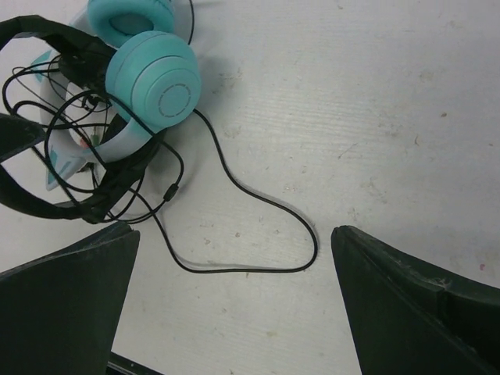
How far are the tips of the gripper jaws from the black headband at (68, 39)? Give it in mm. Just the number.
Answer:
250
